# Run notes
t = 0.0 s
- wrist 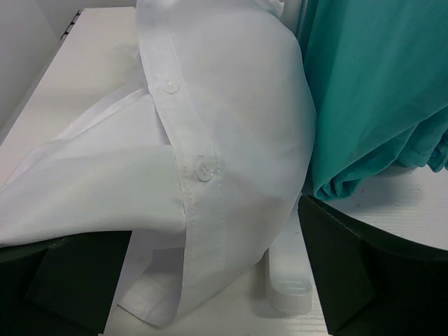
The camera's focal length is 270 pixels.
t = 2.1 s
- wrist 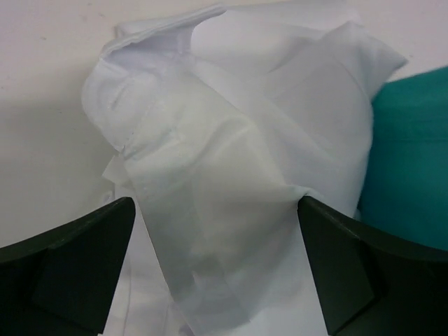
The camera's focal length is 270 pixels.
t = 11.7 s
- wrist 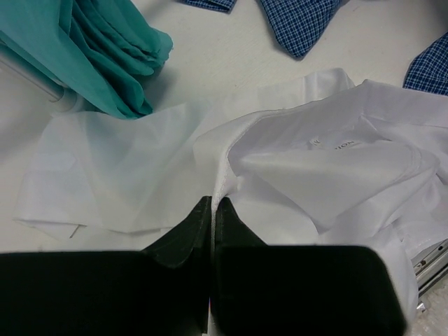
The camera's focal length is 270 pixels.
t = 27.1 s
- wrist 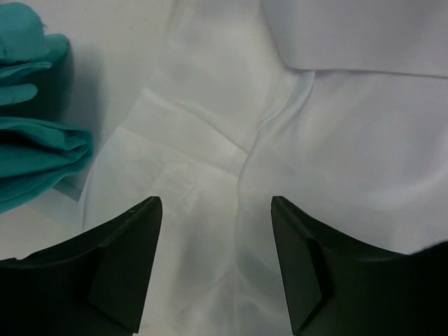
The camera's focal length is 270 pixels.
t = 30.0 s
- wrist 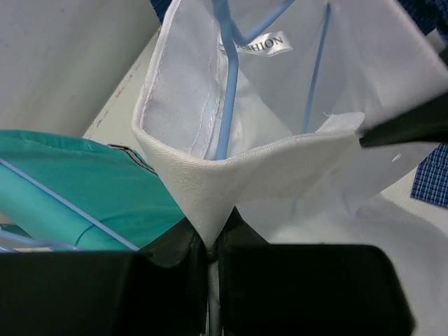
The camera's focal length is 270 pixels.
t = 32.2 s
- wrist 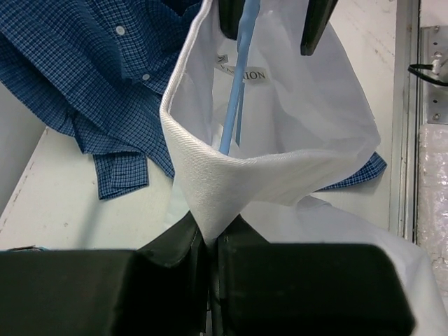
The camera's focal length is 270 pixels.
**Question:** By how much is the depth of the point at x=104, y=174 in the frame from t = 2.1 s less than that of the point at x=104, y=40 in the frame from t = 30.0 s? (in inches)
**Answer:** 13.5 inches

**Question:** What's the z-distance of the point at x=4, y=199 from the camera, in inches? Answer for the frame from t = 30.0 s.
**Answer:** 8.4 inches

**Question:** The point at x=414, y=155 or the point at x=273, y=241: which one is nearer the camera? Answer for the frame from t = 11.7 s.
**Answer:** the point at x=273, y=241

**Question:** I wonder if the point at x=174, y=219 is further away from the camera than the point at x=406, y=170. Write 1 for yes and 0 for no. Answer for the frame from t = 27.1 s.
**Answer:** 1

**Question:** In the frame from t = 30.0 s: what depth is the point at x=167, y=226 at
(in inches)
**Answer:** 10.5 inches

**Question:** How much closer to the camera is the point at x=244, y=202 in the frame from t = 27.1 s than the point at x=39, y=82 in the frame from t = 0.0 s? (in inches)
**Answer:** 6.6 inches

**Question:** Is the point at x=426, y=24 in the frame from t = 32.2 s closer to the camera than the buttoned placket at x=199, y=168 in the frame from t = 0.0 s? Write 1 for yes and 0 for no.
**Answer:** 0

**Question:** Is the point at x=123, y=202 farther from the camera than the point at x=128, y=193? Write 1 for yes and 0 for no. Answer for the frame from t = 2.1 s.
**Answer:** 0

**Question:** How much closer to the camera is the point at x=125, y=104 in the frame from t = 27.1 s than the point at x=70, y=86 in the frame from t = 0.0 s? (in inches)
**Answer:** 5.4 inches

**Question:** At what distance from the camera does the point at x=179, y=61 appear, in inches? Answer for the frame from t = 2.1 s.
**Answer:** 7.7 inches

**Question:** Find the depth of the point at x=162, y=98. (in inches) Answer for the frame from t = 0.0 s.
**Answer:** 5.4 inches

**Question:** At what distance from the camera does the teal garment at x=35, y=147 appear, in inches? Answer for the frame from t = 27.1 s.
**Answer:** 8.0 inches

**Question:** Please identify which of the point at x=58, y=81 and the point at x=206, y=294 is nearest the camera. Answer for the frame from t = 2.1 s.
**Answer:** the point at x=206, y=294

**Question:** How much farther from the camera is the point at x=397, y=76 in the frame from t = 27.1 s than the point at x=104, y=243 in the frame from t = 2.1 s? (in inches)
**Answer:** 2.4 inches

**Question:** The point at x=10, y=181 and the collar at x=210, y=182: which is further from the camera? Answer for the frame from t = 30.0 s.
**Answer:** the point at x=10, y=181

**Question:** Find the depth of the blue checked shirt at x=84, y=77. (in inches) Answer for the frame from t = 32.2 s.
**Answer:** 18.4 inches

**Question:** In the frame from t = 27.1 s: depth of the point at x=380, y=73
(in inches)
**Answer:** 6.9 inches

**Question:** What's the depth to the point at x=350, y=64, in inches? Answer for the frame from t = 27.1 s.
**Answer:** 7.1 inches

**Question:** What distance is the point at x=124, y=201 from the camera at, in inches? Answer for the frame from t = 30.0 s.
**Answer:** 10.6 inches

